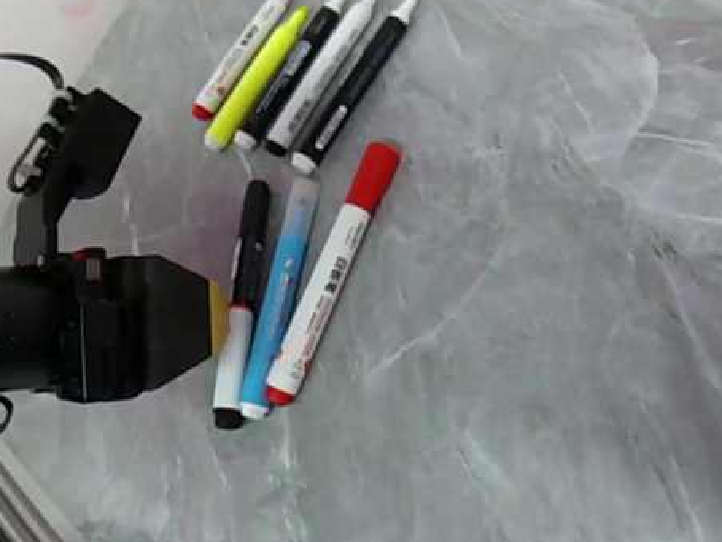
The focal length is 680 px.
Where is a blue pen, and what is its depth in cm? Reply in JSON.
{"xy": [290, 250], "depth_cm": 35.7}
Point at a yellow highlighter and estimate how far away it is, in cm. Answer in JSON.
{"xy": [272, 54], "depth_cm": 41.7}
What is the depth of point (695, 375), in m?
0.24
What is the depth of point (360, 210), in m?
0.34
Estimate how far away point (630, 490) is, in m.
0.24
